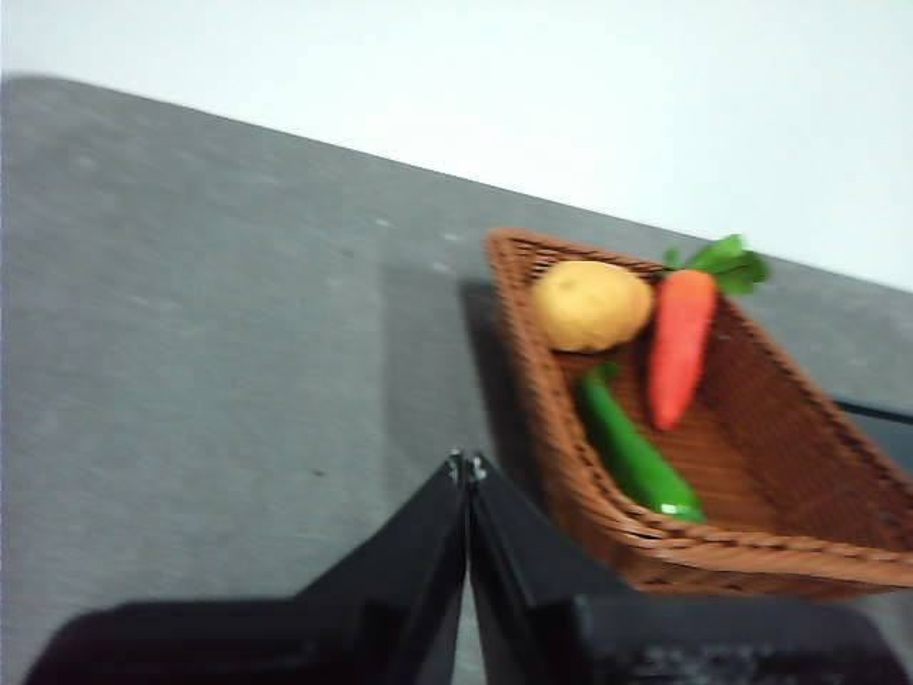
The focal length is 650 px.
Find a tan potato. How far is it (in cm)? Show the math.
Position in the image: (588, 303)
Opposite edges: (592, 261), (592, 351)
Span in the image = 351 - 261 = 90 px
Physical span ≈ 6.1 cm
Depth = focal length * physical span / span in the image = 650 * 6.1 / 90 = 44.1 cm
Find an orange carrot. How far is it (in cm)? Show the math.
Position in the image: (681, 344)
Opposite edges: (651, 346), (705, 352)
Span in the image = sqrt((705 - 651)^2 + (352 - 346)^2) = 54 px
Physical span ≈ 3.4 cm
Depth = focal length * physical span / span in the image = 650 * 3.4 / 54 = 40.9 cm
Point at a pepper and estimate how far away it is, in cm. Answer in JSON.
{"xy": [635, 451], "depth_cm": 31.9}
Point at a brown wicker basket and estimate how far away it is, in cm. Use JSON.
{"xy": [842, 548], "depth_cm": 26.2}
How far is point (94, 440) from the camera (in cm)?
28.1
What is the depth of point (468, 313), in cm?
48.0
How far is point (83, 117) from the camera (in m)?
0.585
